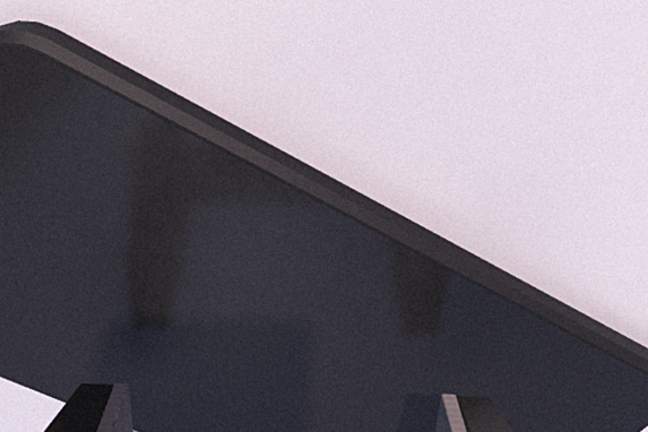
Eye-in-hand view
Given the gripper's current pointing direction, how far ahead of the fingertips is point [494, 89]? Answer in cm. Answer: ~2.0 centimeters.
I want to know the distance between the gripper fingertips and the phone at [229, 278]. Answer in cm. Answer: ~2.6 centimeters.
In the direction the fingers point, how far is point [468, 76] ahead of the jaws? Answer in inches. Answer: ~0.8 inches.
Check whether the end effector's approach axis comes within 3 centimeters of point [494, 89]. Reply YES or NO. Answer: NO.
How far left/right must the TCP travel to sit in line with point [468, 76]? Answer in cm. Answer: Right by 2.9 centimeters.
